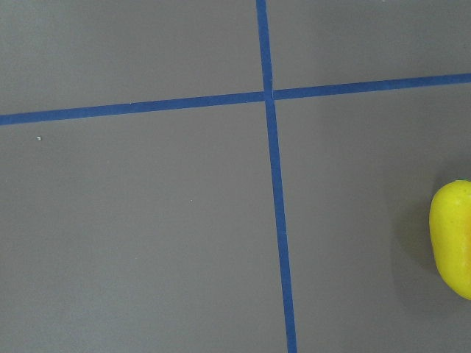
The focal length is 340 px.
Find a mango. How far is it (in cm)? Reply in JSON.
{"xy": [456, 246], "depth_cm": 31.2}
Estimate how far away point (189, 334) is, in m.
0.37
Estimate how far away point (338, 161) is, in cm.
36.4
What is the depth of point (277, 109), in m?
0.36
